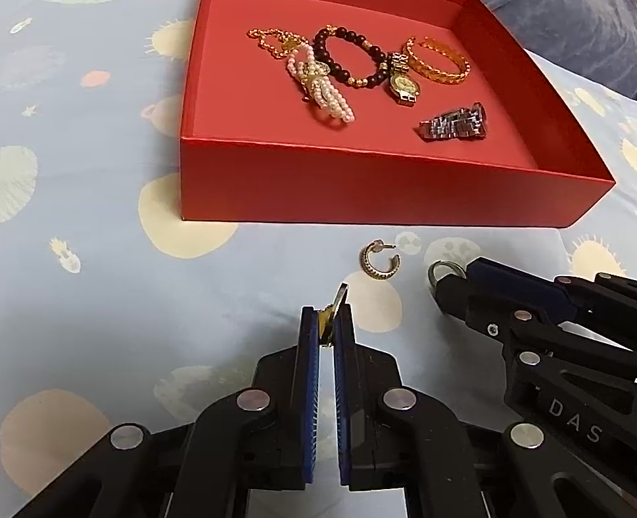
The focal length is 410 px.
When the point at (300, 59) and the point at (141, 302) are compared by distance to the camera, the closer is the point at (141, 302).
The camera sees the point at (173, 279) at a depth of one hundred fifty-seven millimetres.
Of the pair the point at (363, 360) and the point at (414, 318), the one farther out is the point at (414, 318).
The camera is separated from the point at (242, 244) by one hundred seventy-three millimetres.
